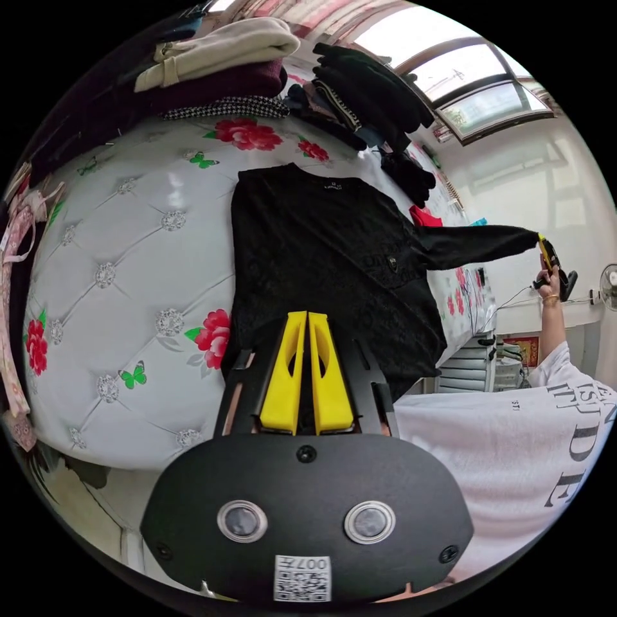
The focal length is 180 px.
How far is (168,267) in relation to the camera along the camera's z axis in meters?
0.172

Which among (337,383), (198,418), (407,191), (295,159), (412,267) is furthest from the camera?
(407,191)

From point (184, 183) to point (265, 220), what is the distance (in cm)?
14.2

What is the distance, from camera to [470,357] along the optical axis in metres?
1.214

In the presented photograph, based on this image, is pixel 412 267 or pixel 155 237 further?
pixel 412 267

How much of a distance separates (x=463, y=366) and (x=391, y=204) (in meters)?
1.659

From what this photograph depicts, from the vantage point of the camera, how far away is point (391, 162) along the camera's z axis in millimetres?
450

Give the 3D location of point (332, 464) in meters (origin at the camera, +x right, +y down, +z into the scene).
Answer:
(0.007, 0.045, 0.042)

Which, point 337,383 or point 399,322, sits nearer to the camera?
point 337,383

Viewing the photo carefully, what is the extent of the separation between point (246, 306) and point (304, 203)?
0.201 m

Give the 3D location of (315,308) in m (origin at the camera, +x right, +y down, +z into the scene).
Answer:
(0.008, -0.007, 0.257)

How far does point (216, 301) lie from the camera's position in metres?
0.198

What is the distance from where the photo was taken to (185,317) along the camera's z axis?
0.178 meters

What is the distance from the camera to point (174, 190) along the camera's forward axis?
0.176m

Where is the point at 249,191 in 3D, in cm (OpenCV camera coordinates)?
(-8.4, -16.8, 21.1)

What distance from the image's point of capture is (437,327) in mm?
411

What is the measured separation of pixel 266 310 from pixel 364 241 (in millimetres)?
234

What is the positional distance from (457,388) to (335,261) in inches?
71.42

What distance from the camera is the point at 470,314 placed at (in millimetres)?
727

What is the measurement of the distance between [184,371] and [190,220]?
0.614 ft

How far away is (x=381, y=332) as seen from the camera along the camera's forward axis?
0.303m

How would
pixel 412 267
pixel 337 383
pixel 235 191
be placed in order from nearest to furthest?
pixel 337 383 → pixel 235 191 → pixel 412 267

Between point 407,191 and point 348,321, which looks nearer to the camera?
point 348,321
